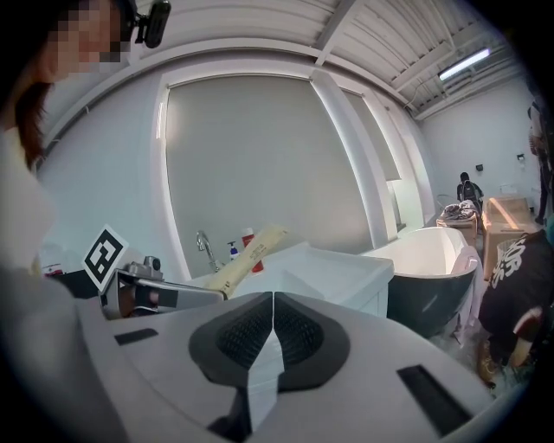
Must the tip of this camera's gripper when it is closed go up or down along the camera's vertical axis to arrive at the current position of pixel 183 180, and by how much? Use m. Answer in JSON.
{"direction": "up", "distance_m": 0.333}

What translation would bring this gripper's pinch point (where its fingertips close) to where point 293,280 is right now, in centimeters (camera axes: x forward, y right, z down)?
(39.4, 7.3, 17.6)

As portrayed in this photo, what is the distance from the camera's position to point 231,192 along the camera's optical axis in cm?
79.9

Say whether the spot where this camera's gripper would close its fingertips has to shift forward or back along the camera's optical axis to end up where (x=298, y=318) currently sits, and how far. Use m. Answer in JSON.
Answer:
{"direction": "back", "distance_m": 0.034}

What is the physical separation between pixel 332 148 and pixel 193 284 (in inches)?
58.39

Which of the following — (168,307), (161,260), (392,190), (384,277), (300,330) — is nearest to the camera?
(300,330)

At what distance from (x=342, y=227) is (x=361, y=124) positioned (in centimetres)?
108.0

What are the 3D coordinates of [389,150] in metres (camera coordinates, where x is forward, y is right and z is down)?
(1.415, 1.666, -1.086)

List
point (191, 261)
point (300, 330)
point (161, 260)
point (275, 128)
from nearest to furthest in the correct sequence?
point (300, 330) < point (161, 260) < point (191, 261) < point (275, 128)

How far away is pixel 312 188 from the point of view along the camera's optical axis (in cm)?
97.7

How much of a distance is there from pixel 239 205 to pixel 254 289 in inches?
19.93

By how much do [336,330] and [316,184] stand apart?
1.045 meters

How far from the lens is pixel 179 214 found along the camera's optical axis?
702 millimetres

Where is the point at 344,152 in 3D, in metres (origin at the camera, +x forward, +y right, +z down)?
(1.123, 0.680, -0.709)

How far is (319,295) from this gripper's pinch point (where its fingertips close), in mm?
314

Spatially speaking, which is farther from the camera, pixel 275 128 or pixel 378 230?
pixel 378 230

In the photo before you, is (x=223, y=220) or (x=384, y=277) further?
(x=223, y=220)

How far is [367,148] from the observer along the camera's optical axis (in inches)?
38.95

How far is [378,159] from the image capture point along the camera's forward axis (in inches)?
40.36

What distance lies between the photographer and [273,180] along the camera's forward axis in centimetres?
88.5

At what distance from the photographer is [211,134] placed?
0.774 m

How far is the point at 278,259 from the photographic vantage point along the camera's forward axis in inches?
27.59

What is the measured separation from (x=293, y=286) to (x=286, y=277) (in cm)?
6.2

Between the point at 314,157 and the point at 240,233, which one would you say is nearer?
the point at 240,233

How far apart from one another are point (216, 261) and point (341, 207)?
1018mm

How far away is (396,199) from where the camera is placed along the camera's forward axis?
4.928ft

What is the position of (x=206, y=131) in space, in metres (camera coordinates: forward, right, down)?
(0.764, -0.503, -0.663)
